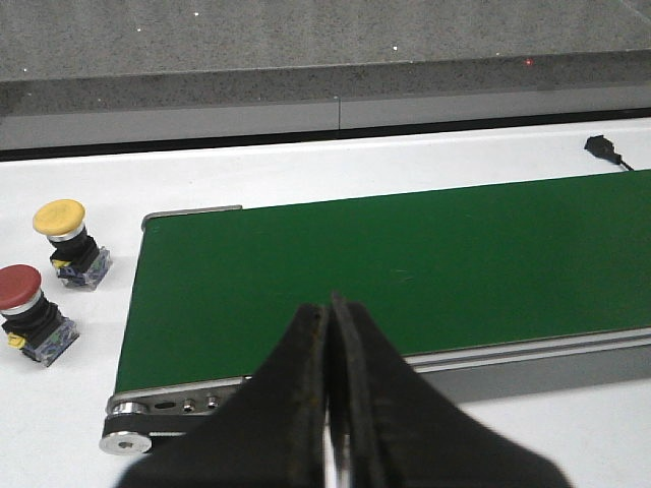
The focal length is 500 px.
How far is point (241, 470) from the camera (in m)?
0.06
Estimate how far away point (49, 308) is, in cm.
37.0
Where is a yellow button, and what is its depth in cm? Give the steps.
Location: (57, 218)
Opposite edges: (34, 217), (82, 217)
Size in the image = 82 - 34 = 48 px
True size ~ 3.6 cm
Distance from the camera = focal length * true size / size in the image = 500 * 3.6 / 48 = 37.5 cm
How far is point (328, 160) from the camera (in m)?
0.57
